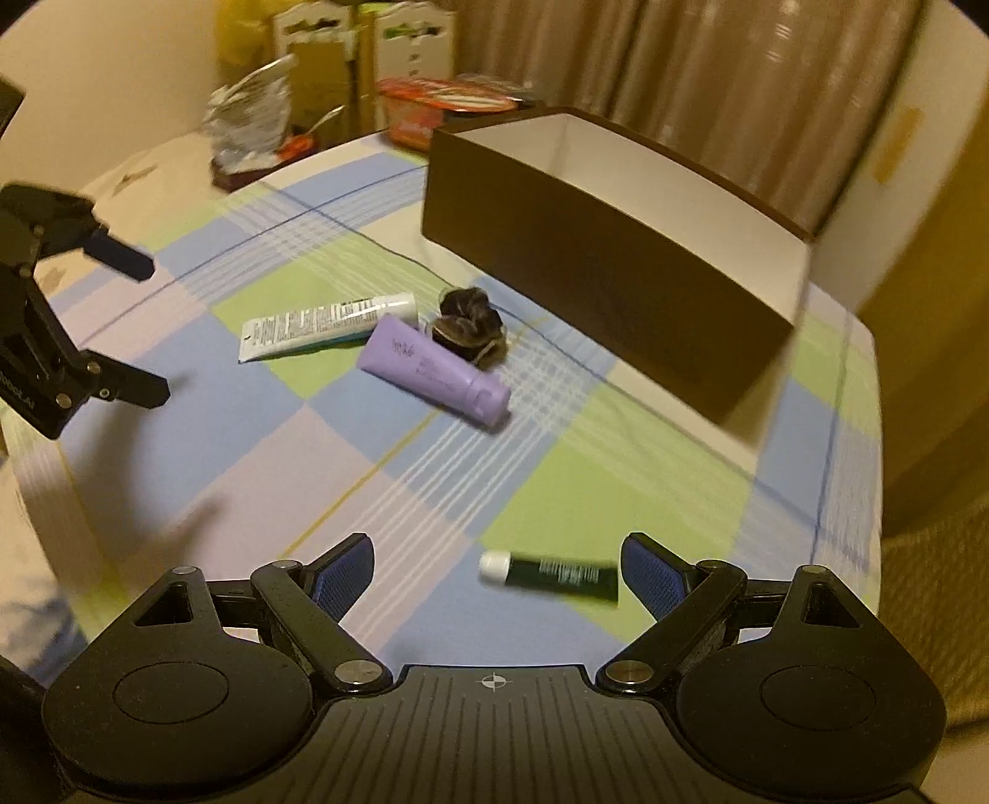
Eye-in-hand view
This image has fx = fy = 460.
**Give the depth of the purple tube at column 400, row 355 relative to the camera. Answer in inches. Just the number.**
12.1

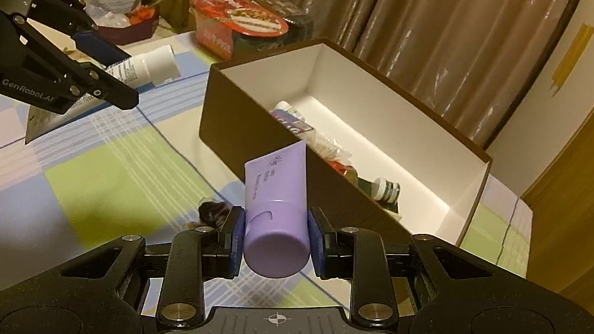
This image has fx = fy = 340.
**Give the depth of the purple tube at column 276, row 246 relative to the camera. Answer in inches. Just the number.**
4.3

